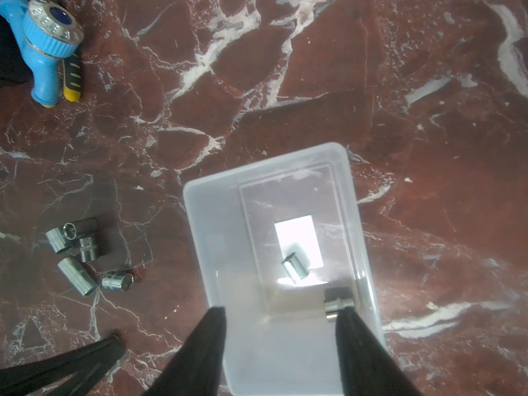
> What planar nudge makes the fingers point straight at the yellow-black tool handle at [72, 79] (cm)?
left by 22.2, up by 7.2
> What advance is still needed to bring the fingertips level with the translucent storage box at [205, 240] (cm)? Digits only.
6.9
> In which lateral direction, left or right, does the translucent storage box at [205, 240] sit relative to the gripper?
left
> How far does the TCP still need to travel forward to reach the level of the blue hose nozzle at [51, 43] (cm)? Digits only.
18.0
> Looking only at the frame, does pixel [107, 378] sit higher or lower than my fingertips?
lower
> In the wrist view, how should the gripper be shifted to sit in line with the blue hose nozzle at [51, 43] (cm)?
left by 21.0, up by 10.2
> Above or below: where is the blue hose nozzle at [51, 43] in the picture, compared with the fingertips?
above
